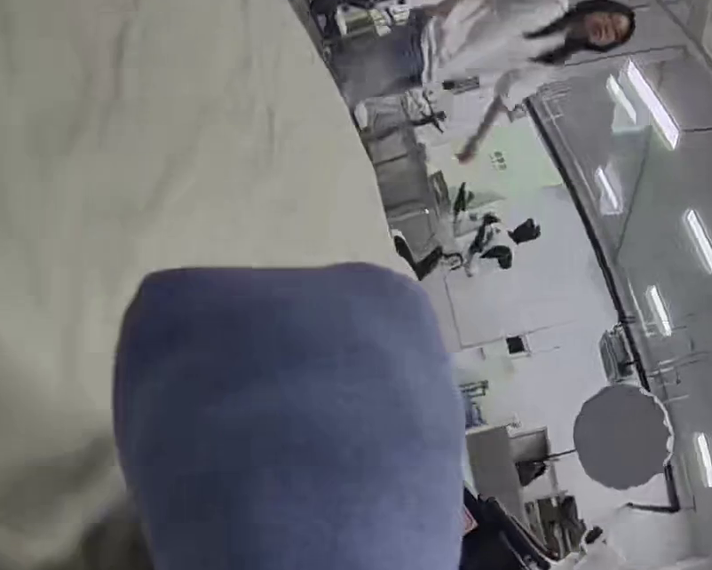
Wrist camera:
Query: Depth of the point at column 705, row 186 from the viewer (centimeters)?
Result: about 609.5 cm
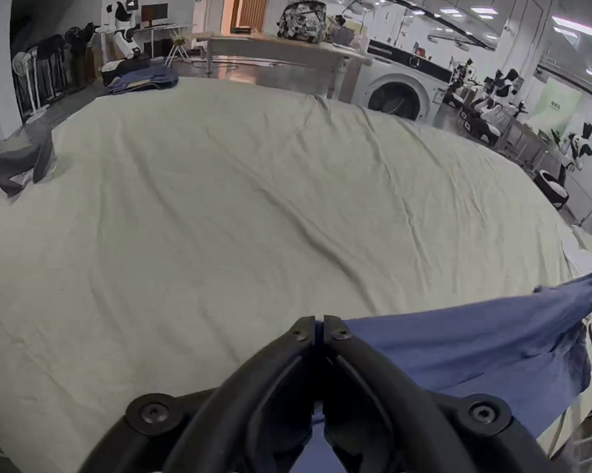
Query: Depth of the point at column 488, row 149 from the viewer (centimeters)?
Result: about 82.2 cm
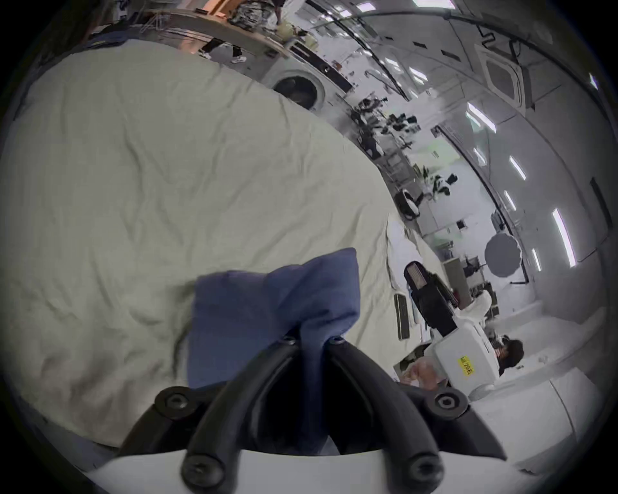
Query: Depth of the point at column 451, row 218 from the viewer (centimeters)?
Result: about 344.8 cm
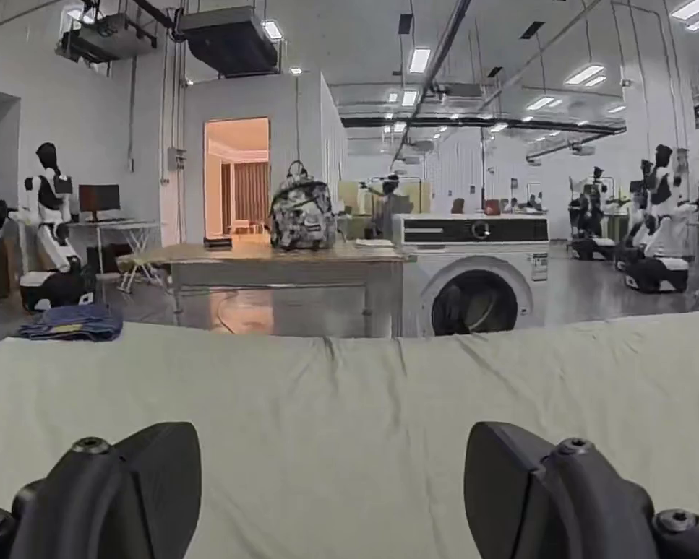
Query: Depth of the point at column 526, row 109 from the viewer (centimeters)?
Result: about 738.4 cm
